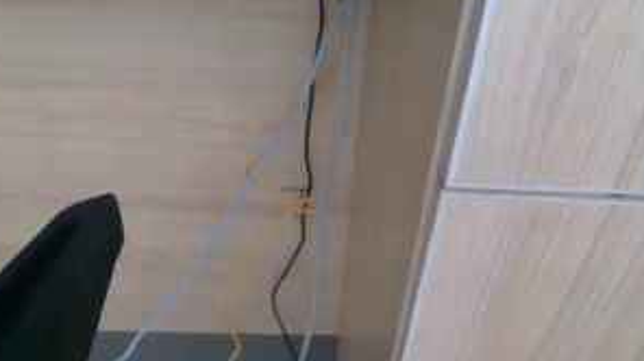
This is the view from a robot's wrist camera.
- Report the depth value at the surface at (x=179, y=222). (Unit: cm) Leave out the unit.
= 111.6
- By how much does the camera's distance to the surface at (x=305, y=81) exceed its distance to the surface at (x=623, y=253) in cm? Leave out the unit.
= 56.9
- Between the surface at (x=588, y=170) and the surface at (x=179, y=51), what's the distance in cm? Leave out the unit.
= 67.6
